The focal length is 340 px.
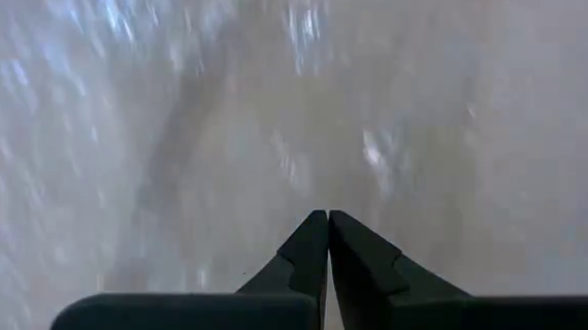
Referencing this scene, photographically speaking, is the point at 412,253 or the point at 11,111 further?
the point at 412,253

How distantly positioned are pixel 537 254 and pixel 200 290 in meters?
0.155

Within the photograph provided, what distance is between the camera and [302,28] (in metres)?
0.145

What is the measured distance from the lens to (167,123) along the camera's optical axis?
0.128 meters

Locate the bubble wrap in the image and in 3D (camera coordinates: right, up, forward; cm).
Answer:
(305, 123), at (0.5, 1.7, 14.0)

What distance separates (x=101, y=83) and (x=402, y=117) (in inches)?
4.87

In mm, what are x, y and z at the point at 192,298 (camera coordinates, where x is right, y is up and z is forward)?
(-11, -14, 35)

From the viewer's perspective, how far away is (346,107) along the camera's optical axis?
0.145 metres

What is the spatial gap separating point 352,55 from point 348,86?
0.58 inches

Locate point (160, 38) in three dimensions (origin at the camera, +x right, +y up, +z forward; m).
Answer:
(-0.052, 0.050, 0.131)

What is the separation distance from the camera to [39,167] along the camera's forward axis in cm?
11.8

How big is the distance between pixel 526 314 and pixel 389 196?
0.364 ft

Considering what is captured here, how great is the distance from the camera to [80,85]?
0.406ft

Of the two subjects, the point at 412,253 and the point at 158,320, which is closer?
the point at 158,320

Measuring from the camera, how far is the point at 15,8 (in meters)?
0.122

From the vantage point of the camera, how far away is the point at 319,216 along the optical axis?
9.9 cm

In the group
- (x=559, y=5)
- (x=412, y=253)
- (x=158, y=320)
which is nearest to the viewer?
(x=158, y=320)

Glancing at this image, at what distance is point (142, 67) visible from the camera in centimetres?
12.9
